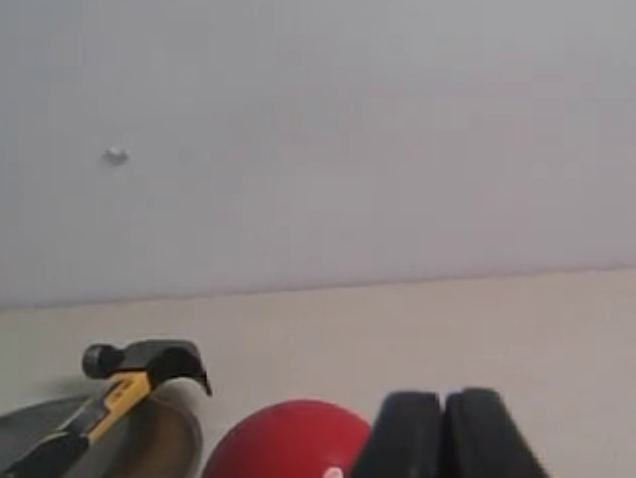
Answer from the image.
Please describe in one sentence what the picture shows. A hammer with a black and yellow handle rests on a round, dish-like object beside a smooth, rounded red object on a pale surface.
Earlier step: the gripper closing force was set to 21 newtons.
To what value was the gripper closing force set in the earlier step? 21 newtons
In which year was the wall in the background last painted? The photo does not allow me to tell when the wall was last painted.
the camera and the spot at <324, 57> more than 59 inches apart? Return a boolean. false
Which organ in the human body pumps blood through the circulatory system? The heart
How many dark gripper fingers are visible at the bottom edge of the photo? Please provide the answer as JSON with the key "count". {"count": 2}
